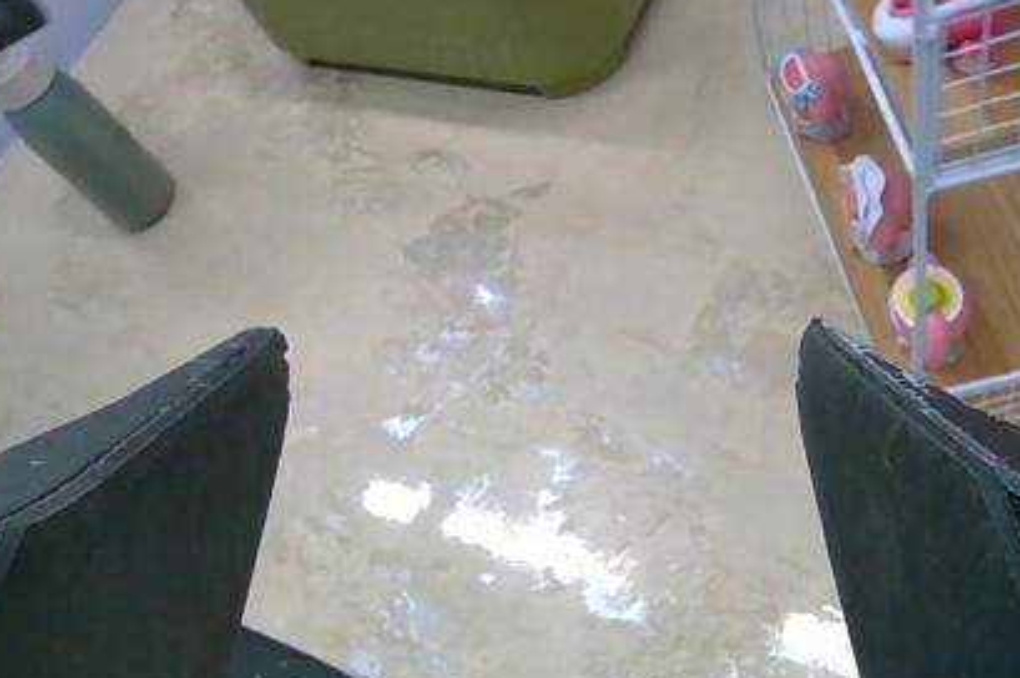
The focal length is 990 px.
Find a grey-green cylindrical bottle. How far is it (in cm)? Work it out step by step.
Location: (81, 140)
Edges: (51, 165), (106, 110)
Span in the image = sqrt((106 - 51)^2 + (165 - 110)^2) = 78 px
Actual span ≈ 5.8 cm
Distance from the camera = focal length * actual span / span in the image = 990 * 5.8 / 78 = 73.6 cm
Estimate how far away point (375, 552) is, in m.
0.574
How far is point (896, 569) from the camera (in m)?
0.105
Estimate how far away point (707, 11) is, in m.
0.747
